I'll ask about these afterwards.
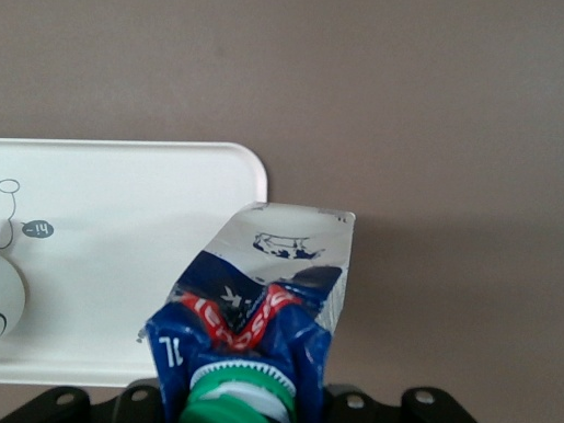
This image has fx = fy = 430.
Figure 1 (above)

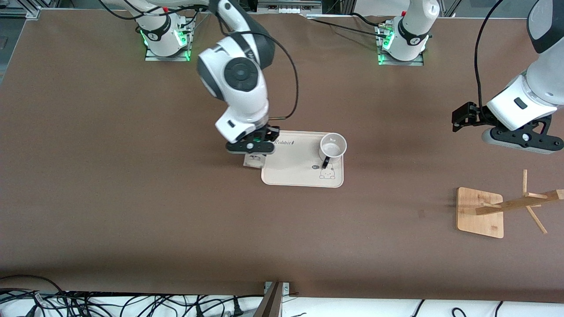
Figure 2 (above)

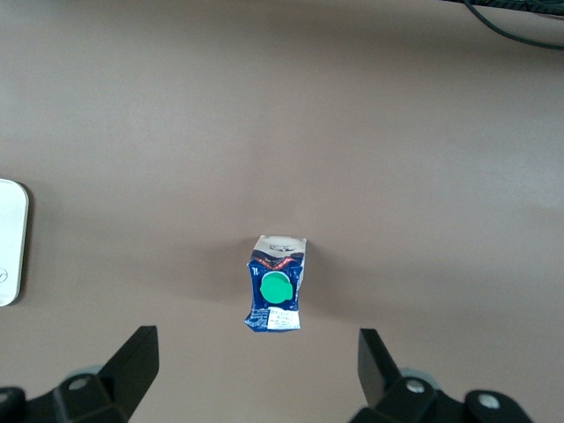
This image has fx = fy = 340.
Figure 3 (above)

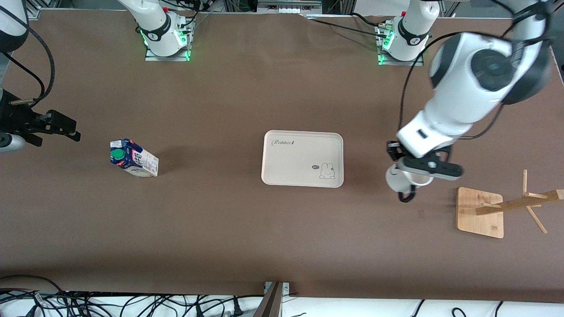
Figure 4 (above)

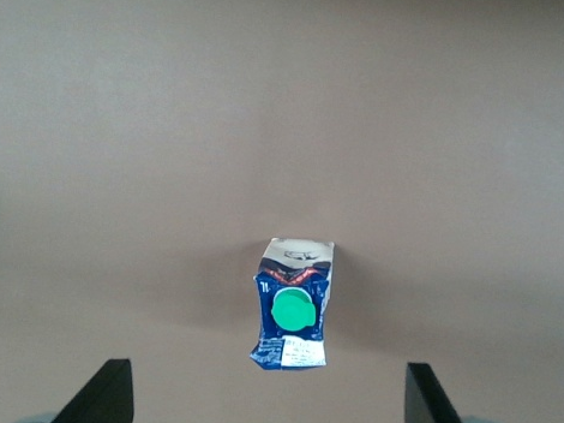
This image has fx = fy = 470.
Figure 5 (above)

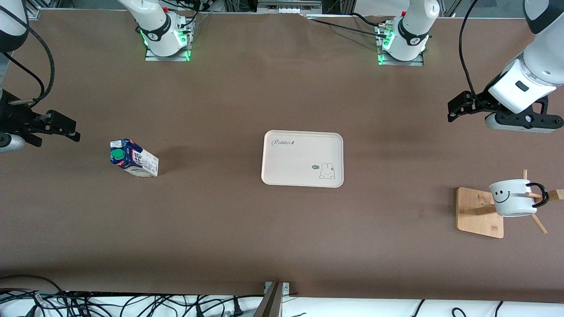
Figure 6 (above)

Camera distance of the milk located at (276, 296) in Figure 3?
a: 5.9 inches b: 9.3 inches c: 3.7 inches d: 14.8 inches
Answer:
d
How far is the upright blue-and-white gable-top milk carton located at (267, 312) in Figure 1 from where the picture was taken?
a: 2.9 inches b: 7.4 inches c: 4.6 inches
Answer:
c
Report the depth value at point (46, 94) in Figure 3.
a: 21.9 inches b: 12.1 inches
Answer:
a
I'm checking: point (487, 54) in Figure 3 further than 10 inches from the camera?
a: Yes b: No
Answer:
a
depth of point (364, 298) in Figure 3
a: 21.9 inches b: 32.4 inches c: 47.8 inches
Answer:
a
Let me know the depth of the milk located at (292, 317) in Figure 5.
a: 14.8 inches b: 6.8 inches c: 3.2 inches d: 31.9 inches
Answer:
a
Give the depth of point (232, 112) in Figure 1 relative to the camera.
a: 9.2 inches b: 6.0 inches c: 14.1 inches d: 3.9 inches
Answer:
c
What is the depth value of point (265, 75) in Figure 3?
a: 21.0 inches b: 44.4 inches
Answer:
a
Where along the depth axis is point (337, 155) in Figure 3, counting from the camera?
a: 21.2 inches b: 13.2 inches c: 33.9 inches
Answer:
a
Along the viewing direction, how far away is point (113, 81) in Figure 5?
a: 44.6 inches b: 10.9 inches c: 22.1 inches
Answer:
c
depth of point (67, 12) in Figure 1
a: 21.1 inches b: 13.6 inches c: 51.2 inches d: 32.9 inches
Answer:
b
